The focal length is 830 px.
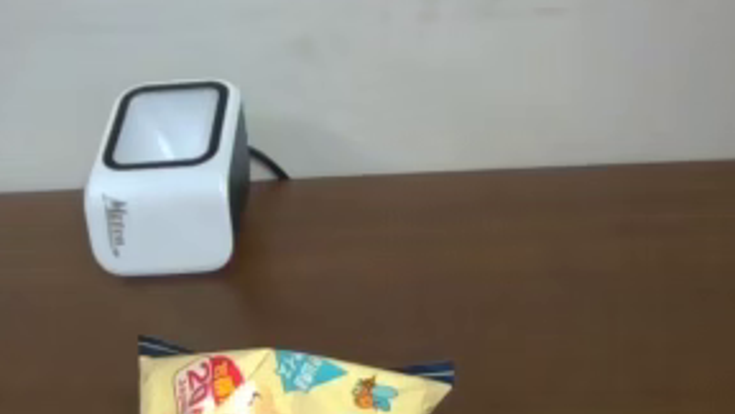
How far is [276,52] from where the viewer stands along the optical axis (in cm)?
59.4

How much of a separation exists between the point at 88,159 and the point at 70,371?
25.3 cm

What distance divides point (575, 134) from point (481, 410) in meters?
0.29

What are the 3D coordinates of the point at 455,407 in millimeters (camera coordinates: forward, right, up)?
(381, 41, -93)

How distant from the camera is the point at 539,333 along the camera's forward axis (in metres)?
0.43

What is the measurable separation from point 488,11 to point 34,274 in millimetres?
349

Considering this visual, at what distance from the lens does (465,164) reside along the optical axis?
2.042ft

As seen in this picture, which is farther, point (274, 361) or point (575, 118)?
point (575, 118)

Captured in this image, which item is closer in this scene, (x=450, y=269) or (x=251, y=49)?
(x=450, y=269)

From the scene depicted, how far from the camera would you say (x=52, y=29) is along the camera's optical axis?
597 mm

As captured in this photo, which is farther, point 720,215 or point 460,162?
point 460,162

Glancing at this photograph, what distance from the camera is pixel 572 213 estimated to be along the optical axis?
54.9cm

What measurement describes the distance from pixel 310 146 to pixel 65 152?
19.2 cm

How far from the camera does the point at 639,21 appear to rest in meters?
0.57

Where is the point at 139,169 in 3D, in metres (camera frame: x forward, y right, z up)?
(0.501, -0.138, 0.022)

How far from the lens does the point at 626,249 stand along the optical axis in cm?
50.1

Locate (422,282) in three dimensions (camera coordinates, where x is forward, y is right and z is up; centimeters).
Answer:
(48.5, 3.2, -4.5)

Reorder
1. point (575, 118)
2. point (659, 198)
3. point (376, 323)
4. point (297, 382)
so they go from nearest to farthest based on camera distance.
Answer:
point (297, 382) → point (376, 323) → point (659, 198) → point (575, 118)

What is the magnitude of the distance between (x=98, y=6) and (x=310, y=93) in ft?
0.52

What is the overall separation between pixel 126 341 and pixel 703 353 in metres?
0.30

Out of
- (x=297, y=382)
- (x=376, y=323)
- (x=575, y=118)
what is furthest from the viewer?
(x=575, y=118)

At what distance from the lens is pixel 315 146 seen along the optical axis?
62.4cm

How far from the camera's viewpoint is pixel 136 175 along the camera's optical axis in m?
0.50
